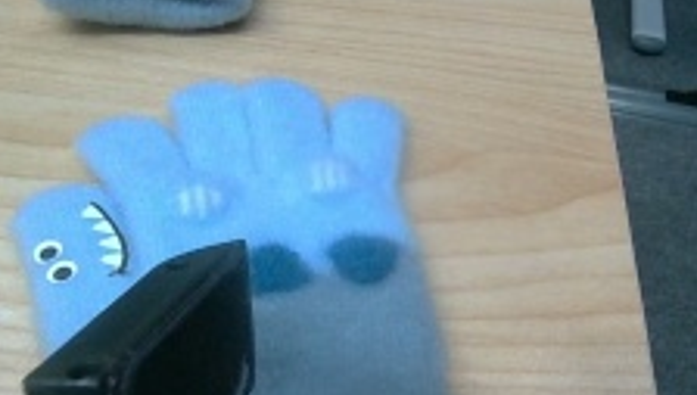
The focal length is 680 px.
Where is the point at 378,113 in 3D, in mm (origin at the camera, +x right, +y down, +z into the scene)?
(8, -21, 178)

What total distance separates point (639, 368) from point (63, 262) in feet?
0.383

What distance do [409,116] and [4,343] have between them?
10.9 cm

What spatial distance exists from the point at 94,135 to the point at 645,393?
0.138 metres

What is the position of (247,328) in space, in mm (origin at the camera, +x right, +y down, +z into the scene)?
(-13, 18, 93)

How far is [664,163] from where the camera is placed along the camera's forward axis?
108.7 centimetres

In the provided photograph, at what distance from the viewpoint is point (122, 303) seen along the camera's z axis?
7.8cm

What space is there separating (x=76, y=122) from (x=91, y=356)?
0.430 feet

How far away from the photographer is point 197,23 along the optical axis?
0.210 meters

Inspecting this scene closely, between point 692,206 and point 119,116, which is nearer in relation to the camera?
point 119,116

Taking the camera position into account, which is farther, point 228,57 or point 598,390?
point 228,57

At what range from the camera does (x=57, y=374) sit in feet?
0.206

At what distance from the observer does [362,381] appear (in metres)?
0.114

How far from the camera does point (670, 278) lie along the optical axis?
91.1cm

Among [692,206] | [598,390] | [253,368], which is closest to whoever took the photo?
[253,368]

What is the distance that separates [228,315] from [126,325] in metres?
0.017

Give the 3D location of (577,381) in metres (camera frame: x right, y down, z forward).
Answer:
(0.046, 0.037, 0.128)

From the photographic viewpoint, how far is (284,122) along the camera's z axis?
0.564ft

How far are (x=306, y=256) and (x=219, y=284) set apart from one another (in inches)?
2.03

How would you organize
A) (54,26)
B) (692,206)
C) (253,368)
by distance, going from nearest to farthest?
1. (253,368)
2. (54,26)
3. (692,206)

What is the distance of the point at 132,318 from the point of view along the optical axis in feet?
0.242

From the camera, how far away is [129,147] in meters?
0.167

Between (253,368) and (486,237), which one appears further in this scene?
(486,237)
